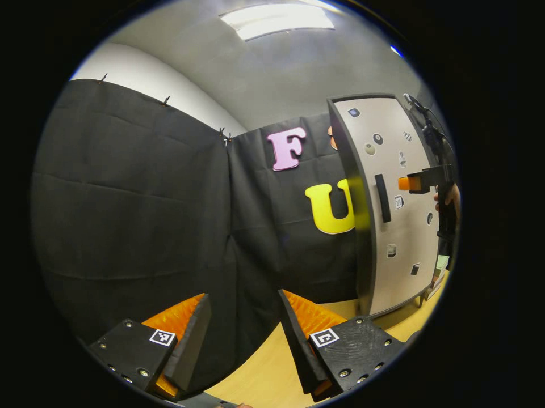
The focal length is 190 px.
Q: How far away does pixel (x=93, y=205) sit from the point where this was shot?
A: 0.48 meters
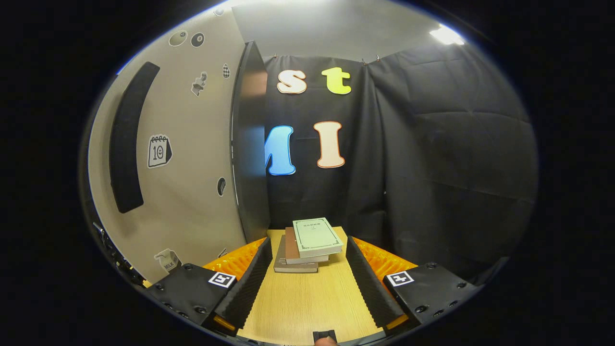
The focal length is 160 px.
Q: How far away does pixel (x=366, y=212) sit from the point where this was shot?
A: 0.89 meters
